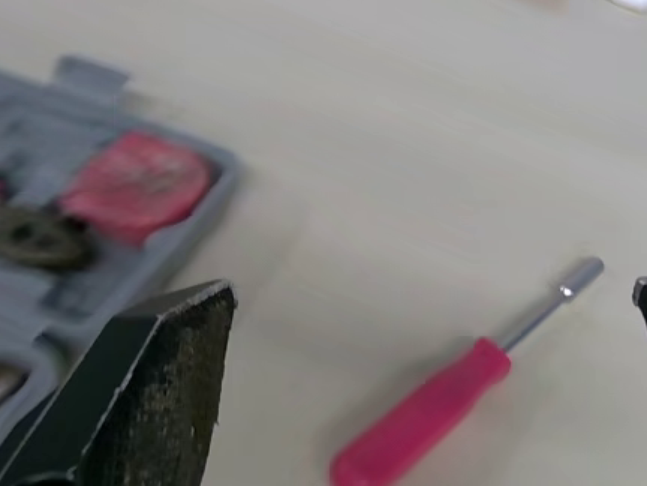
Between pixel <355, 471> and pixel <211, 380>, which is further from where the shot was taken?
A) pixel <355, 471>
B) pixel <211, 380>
A)
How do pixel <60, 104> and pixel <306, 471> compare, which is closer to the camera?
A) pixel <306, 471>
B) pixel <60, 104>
A)
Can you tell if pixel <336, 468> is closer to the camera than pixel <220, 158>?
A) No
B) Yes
B)
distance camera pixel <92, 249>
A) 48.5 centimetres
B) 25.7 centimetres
B)
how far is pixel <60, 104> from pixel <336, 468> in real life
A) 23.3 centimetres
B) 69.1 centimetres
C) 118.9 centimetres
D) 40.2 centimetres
A)
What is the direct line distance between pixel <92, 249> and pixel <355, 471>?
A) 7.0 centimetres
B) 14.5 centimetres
B)
